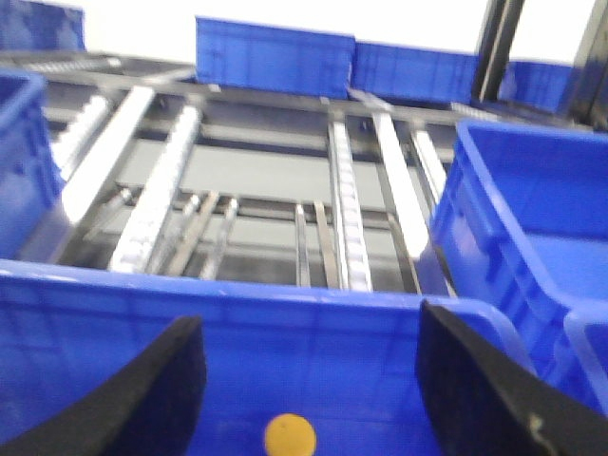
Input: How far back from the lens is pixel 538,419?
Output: 6.8 centimeters
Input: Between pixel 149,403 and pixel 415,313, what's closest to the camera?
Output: pixel 149,403
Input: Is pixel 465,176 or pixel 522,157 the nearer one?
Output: pixel 465,176
